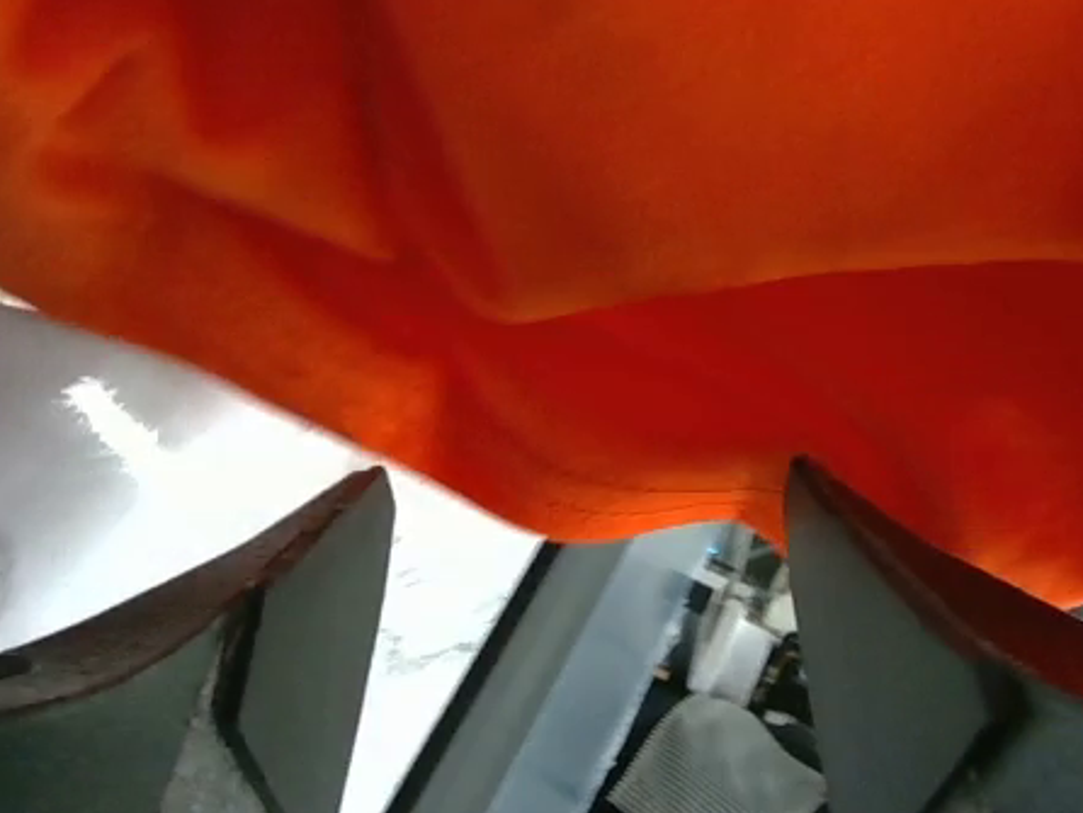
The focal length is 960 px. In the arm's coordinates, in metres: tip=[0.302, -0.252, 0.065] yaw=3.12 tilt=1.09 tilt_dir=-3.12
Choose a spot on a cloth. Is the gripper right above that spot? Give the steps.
Cloth: pixel (615, 141)
Spot straight below the gripper: (578, 476)
Gap right in the image ≈ -0.001 m
Gap up in the image ≈ 0.066 m
Image right, in the arm's axes = (cos(yaw), sin(yaw)) = (cos(3.12), sin(3.12)) = (-1.000, 0.022)
Image up, in the arm's axes = (-sin(yaw), cos(yaw)) = (-0.022, -1.000)
Move = gap right · image right + gap up · image up = -0.001 · (-1.000, 0.022) + 0.066 · (-0.022, -1.000) = (0.000, -0.066) m
Goal = tip + move = (0.302, -0.252) + (0.000, -0.066) = (0.302, -0.318) m
Length of the move = √(0.000² + (-0.066)²) = 0.066 m
Lined up (within 0.02 m)? 0.066 ≥ 0.02, so no
